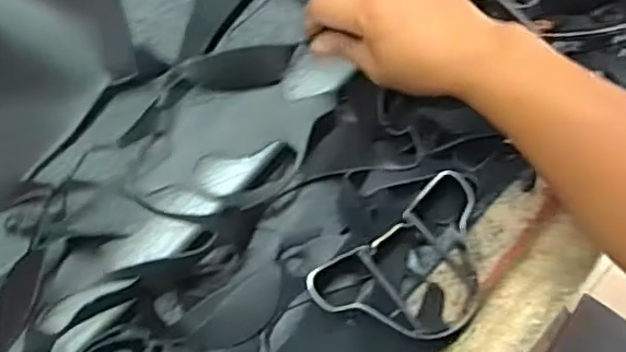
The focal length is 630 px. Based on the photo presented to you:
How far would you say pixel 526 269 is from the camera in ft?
1.46

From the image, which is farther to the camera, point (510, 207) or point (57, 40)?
point (510, 207)

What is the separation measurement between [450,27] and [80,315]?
30.6 centimetres

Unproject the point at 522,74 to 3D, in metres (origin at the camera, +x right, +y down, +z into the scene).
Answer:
(0.129, -0.063, 0.392)

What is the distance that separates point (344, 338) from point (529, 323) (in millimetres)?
128

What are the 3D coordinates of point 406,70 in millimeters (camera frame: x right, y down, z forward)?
(62, -70, 422)

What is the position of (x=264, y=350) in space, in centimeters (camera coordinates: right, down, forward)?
(-3.5, 12.7, 45.7)

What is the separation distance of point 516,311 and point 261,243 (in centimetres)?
19.1

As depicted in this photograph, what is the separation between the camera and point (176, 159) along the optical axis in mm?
455

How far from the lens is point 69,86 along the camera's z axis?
44.7 centimetres

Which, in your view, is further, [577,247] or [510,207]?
[510,207]

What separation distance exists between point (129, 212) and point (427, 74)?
0.735 ft

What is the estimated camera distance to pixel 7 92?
0.43 meters

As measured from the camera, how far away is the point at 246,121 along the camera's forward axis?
46.6cm

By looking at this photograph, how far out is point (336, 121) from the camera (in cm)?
50.3

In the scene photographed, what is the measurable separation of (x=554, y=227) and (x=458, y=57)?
147 mm

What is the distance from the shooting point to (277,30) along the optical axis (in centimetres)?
47.6

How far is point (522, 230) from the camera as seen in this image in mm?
483

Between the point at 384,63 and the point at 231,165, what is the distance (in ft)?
0.43

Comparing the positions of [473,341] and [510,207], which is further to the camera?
[510,207]

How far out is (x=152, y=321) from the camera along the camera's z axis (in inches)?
18.14
